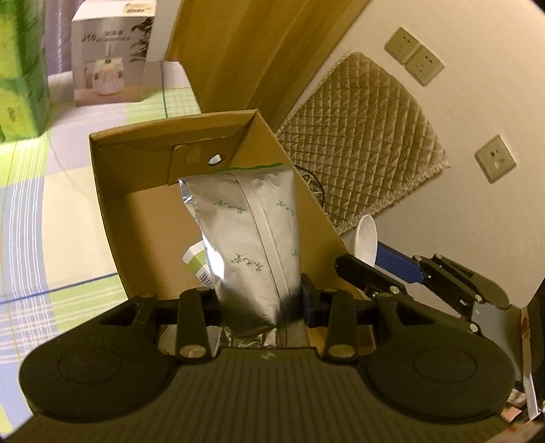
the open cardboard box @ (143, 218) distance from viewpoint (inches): 12.2
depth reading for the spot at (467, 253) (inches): 19.8
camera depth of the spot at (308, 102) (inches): 28.0
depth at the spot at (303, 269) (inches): 12.9
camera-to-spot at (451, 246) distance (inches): 21.3
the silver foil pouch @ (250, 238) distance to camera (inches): 4.9
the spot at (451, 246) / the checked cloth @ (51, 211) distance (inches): 32.7
